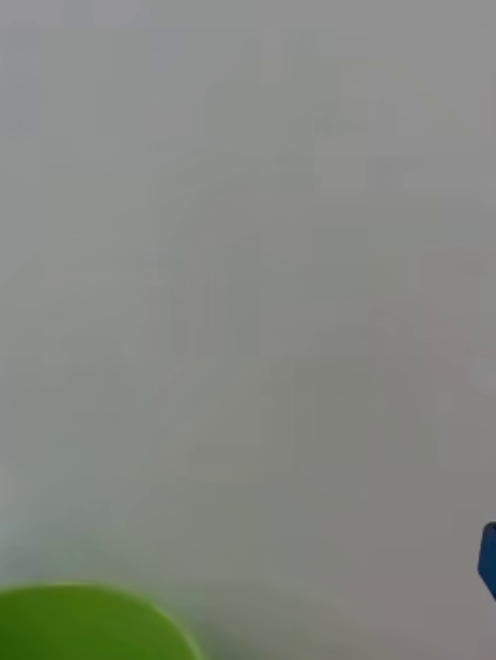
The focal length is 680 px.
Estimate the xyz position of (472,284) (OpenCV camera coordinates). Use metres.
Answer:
(0.109, -0.022, 0.330)

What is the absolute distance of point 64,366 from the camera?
408 millimetres

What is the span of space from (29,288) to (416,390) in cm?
23.4

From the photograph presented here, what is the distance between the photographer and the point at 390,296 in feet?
1.111

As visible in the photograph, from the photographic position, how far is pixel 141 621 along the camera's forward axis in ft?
1.039

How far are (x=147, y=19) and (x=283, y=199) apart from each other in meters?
0.113

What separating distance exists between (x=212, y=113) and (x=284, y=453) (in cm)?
18.2

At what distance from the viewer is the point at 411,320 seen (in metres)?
0.339

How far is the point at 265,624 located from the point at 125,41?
34.1 cm

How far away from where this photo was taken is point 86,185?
1.227 ft

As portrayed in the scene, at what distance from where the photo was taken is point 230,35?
1.078 ft

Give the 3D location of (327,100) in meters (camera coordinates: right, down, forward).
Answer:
(0.037, -0.109, 0.324)

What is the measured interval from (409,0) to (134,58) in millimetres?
136

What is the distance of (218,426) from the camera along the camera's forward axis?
14.78 inches

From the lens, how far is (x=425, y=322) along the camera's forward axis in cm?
33.8

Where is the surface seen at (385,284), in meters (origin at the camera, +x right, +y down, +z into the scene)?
(0.068, -0.022, 0.338)

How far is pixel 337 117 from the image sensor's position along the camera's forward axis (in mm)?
325

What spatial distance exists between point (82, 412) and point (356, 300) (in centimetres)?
18.4
